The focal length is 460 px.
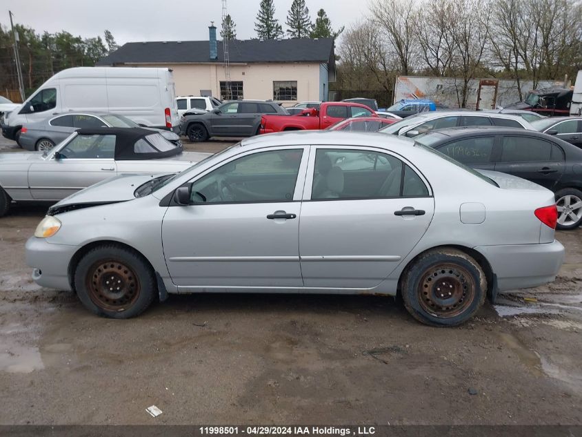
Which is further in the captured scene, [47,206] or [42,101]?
[42,101]

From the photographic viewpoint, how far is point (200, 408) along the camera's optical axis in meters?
2.96

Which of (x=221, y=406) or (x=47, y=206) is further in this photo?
(x=47, y=206)

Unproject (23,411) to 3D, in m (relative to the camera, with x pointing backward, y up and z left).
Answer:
(-2.93, -1.23, 1.70)

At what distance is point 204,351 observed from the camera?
3619 mm

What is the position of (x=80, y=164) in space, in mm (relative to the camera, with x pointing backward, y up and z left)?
(-6951, 811, 3174)

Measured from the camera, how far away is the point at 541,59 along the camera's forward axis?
3090 centimetres

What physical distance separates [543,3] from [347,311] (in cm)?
3321

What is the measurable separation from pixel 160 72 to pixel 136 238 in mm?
12879

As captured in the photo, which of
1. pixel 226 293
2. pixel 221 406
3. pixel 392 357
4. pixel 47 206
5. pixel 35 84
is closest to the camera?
pixel 221 406

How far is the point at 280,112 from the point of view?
17.6 m

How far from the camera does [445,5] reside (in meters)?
33.4

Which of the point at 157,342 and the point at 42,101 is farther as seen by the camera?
the point at 42,101

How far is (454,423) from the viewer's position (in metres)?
2.84

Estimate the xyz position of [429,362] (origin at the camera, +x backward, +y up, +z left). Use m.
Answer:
(-3.48, -1.09, -1.04)

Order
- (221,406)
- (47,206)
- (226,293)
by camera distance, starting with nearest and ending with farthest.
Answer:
(221,406) < (226,293) < (47,206)

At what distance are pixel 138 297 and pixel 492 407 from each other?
289 cm

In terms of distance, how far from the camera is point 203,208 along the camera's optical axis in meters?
3.86

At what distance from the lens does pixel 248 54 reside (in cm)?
3372

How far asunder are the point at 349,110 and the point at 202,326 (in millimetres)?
13015

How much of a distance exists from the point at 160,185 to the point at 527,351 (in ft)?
11.3

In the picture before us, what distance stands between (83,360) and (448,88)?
32.4 metres

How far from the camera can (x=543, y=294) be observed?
4756 millimetres
